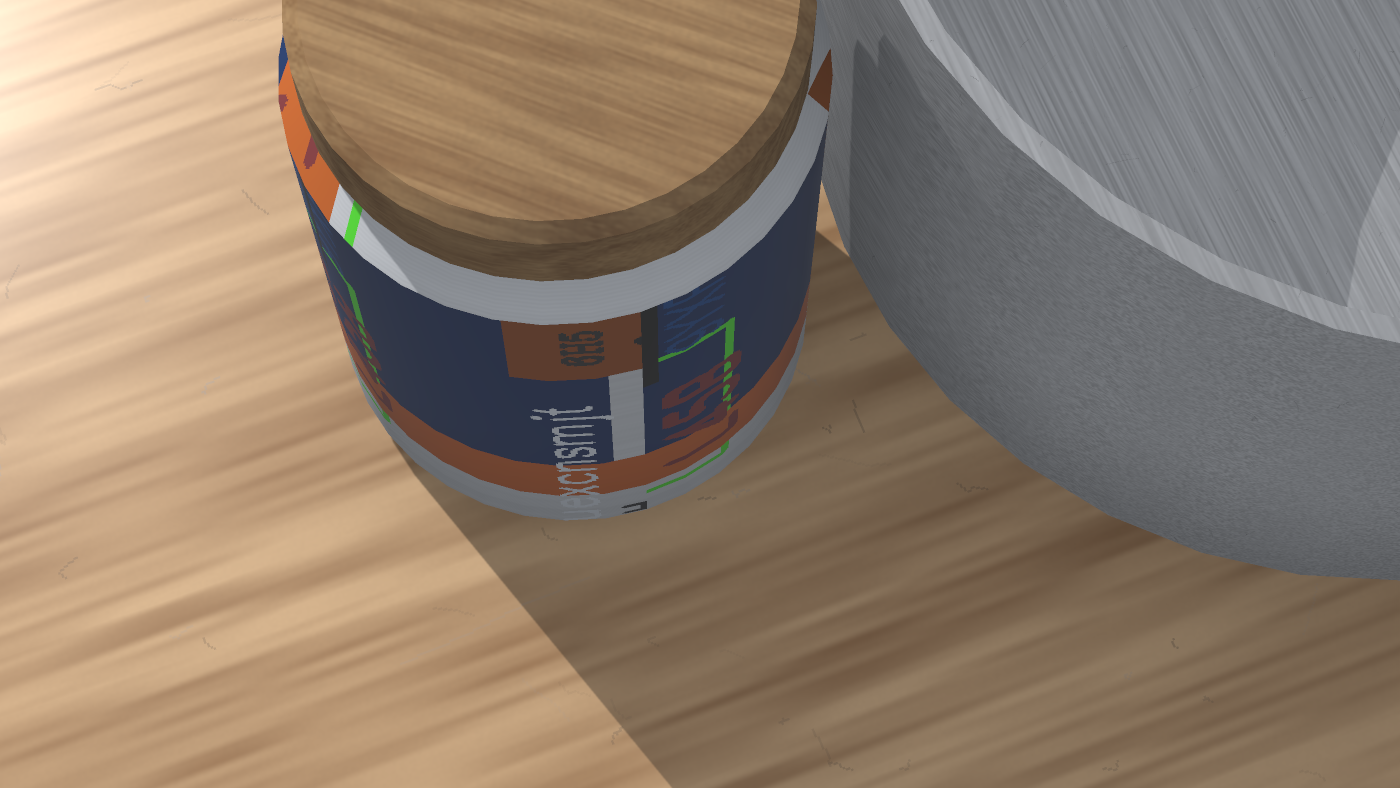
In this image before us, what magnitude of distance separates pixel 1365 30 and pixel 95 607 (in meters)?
0.209

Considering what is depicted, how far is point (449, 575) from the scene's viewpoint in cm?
42.5

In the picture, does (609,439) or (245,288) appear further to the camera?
(245,288)

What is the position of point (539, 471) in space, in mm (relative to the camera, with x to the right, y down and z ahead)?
(-22, 11, 402)

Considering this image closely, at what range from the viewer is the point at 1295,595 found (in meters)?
0.425

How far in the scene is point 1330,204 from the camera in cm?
44.2

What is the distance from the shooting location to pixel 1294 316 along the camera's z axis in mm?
338

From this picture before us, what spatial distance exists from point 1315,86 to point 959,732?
11.4 centimetres

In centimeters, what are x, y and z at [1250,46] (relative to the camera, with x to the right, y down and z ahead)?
(8.4, -5.3, 45.0)

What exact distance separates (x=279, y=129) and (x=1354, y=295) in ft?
0.534

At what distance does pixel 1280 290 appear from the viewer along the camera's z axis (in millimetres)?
338

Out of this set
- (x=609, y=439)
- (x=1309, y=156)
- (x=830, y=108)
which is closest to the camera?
(x=609, y=439)

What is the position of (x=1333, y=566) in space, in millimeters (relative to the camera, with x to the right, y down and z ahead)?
(90, 25, 421)

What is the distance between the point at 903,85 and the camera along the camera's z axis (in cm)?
36.7

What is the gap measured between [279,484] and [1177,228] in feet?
0.452

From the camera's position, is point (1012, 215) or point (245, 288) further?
point (245, 288)

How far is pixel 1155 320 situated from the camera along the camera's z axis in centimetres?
35.8

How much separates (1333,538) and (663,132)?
12.6 centimetres

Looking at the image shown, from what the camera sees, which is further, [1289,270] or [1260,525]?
[1289,270]

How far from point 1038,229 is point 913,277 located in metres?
0.055

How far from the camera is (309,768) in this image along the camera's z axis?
415mm

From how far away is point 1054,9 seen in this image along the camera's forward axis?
452mm

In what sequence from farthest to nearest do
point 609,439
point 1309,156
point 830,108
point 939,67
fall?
point 1309,156 → point 830,108 → point 609,439 → point 939,67
